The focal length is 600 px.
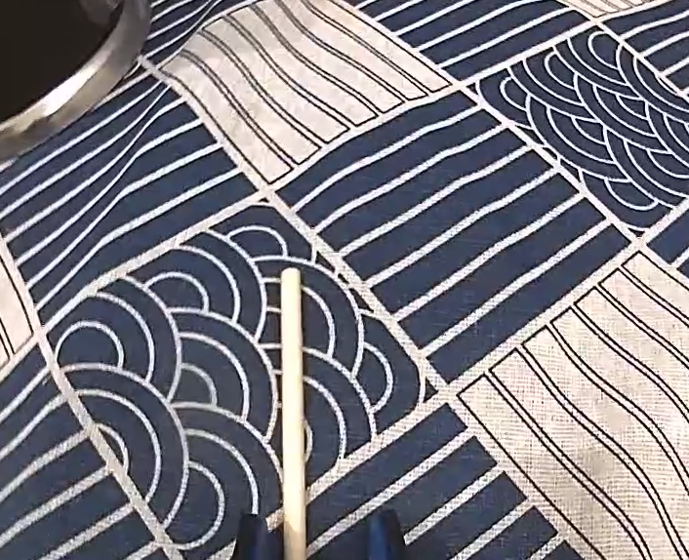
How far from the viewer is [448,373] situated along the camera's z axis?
5.55 inches

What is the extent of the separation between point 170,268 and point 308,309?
0.131 feet

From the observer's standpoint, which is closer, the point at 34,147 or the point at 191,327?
the point at 191,327

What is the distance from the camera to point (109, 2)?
185mm

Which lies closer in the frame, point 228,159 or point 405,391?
point 405,391

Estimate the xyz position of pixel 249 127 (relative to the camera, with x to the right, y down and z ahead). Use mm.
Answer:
(-28, -48, 180)

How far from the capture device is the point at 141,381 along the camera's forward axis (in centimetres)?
14.1

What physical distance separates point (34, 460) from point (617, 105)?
207mm

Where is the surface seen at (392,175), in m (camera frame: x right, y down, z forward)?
(0.014, -0.030, 0.169)

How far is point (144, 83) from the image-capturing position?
19.4 centimetres

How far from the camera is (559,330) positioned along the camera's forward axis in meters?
0.145

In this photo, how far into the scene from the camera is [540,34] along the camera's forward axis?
202 millimetres

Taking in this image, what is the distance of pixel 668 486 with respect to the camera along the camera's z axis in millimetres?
125

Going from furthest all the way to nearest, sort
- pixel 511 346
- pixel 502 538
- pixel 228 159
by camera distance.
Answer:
1. pixel 228 159
2. pixel 511 346
3. pixel 502 538

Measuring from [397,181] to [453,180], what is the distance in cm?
1.6

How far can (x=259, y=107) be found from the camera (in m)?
0.184

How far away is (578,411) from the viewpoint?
135 millimetres

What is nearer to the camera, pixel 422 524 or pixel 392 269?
pixel 422 524

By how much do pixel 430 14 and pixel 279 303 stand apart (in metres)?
0.129

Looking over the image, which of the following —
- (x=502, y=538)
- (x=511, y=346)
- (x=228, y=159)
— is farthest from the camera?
(x=228, y=159)

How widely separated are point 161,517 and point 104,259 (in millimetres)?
74

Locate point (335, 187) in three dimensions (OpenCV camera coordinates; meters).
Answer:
(-0.002, -0.026, 0.168)

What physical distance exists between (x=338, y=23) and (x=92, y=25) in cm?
8.5
